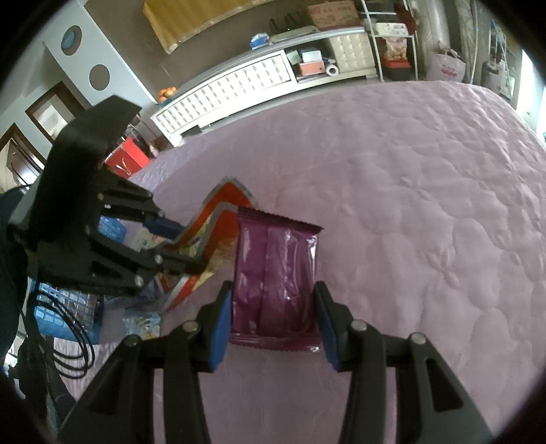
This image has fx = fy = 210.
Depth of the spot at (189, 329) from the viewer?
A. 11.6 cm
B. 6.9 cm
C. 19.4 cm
B
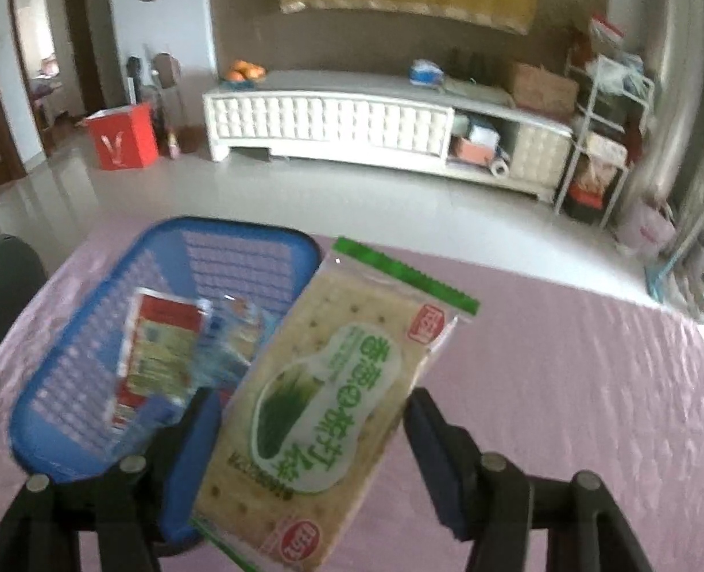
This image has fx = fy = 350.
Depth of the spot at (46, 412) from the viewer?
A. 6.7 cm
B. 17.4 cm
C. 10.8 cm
B
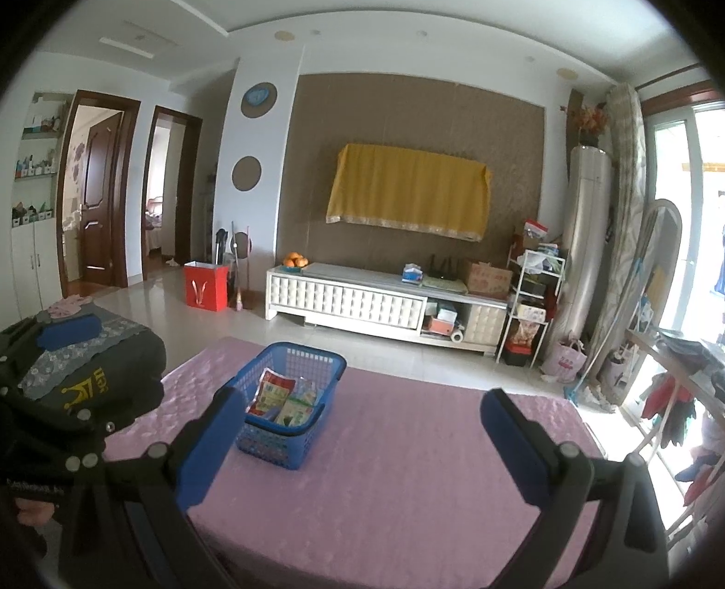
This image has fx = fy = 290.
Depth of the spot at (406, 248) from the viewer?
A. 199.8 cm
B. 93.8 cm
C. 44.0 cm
A
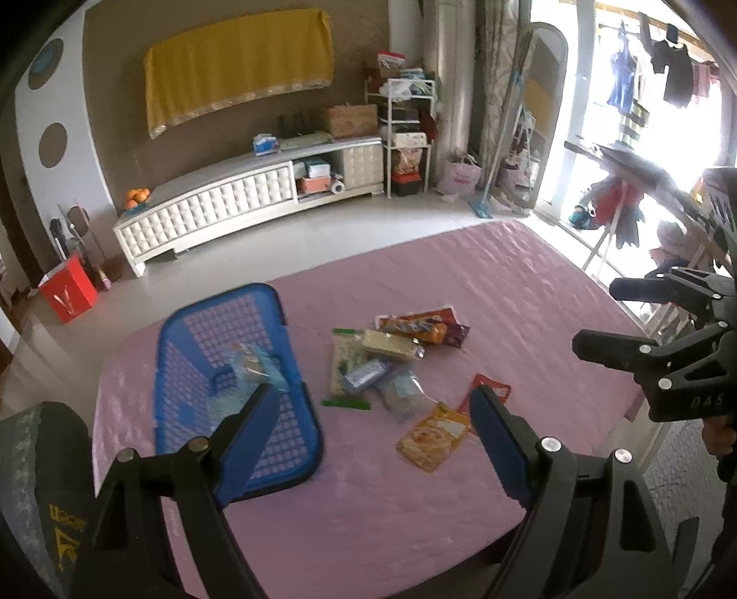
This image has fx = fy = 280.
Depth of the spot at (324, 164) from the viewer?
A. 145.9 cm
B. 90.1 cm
A
